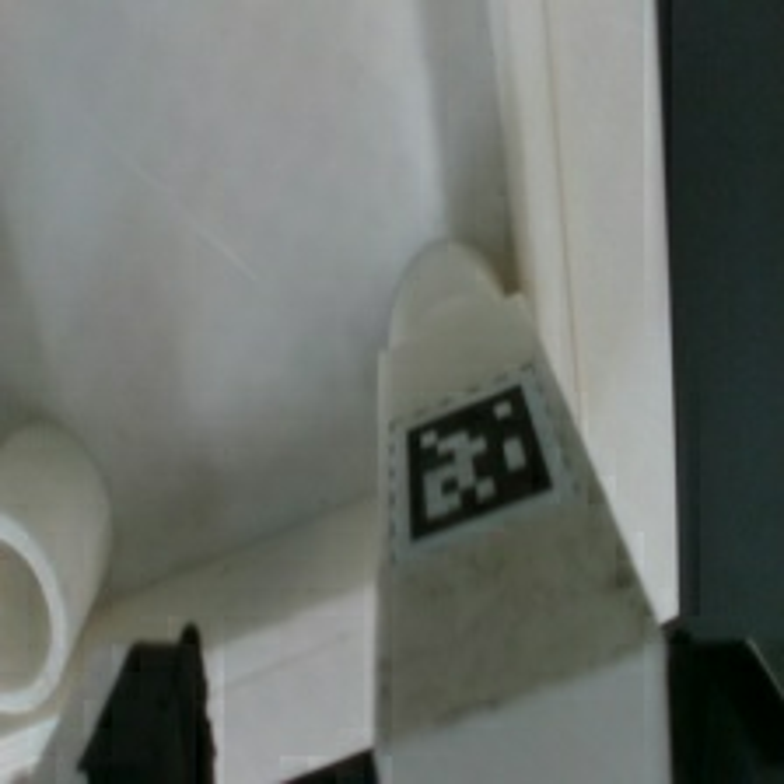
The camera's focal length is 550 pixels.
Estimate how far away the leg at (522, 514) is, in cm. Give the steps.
Real size ≈ 3.3 cm
Edge pixels: (383, 514), (610, 514)
Size in the image = 610 - 383 = 227 px
Depth = focal length · real size / size in the image = 550 · 3.3 / 227 = 8.0 cm
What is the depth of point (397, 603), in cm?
7.4
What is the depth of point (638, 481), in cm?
12.9
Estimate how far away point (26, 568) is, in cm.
14.6
